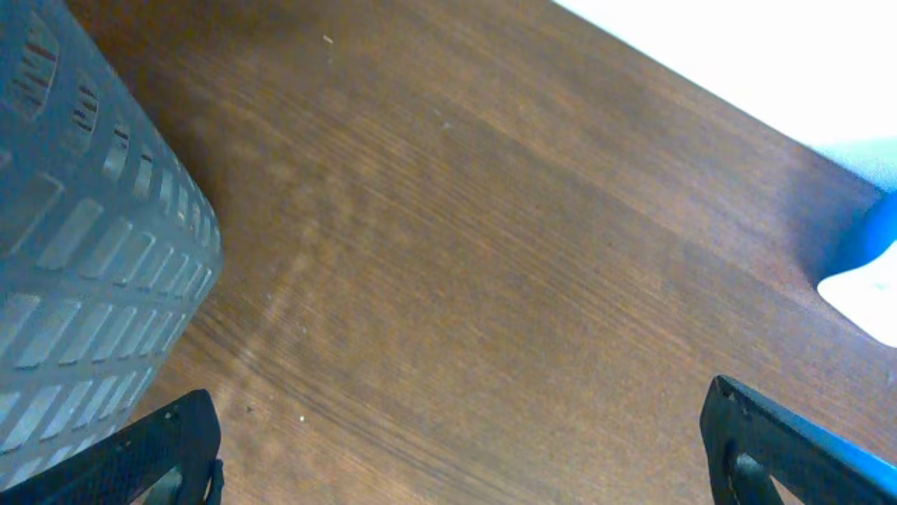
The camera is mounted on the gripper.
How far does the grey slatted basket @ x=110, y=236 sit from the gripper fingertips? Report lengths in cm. 16.3 cm
